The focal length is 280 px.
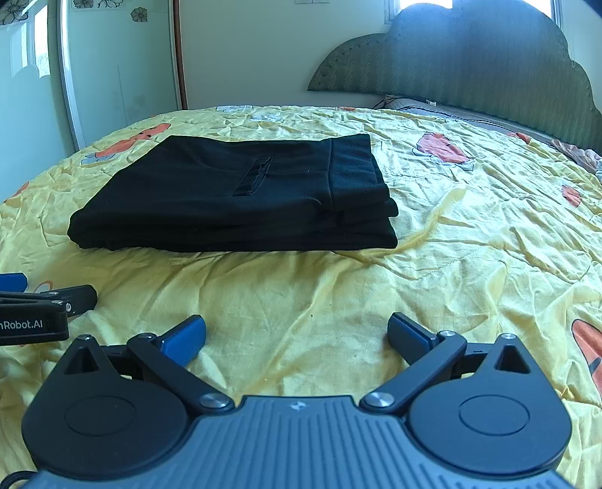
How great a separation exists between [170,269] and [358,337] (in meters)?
0.14

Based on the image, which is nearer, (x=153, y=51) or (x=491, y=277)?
(x=491, y=277)

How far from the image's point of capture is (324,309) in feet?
0.55

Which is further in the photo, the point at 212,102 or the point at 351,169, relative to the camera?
the point at 212,102

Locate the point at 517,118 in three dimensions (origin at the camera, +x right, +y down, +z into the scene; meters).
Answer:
(1.294, -0.782, 1.151)

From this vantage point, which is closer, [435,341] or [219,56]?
[435,341]

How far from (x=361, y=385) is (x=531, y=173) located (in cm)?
54.9

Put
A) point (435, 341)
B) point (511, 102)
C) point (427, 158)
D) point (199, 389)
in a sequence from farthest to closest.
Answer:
point (511, 102)
point (427, 158)
point (435, 341)
point (199, 389)

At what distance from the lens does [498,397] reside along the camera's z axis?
0.05 metres

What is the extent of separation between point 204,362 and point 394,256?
0.15 m

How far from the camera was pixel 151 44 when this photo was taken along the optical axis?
1093 millimetres

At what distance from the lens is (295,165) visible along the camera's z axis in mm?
262

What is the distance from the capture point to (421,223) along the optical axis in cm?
22.7

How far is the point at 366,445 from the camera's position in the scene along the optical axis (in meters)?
0.04

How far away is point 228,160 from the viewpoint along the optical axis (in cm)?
29.2

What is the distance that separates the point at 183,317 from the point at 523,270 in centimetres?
25.9

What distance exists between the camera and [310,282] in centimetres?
18.5

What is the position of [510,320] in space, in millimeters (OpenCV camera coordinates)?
(140, 46, 144)

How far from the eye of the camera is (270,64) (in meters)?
1.37

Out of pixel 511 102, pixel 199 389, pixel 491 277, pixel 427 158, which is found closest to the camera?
pixel 199 389

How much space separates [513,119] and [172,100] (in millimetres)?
2071

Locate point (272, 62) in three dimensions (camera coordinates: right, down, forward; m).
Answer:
(-0.153, -1.090, 1.367)

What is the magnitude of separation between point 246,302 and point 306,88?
1609 mm
